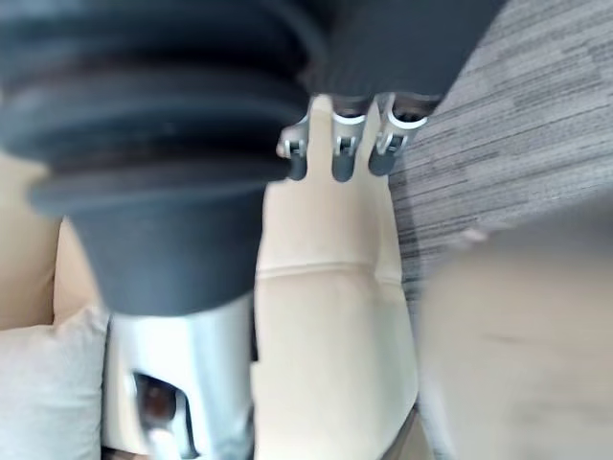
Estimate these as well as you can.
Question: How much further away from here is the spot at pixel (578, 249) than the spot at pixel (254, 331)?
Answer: 2.3 cm

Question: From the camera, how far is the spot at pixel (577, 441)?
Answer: 7.6 cm

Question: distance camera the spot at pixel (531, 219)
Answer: 10.1 cm

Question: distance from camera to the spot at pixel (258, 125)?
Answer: 4.9 cm

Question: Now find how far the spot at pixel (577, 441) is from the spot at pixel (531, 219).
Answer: 6.7 cm

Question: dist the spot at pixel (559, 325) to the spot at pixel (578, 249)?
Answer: 2.4 cm

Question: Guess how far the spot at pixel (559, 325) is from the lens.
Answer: 8.2 cm

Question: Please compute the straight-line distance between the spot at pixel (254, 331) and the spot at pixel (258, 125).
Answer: 4.2 cm

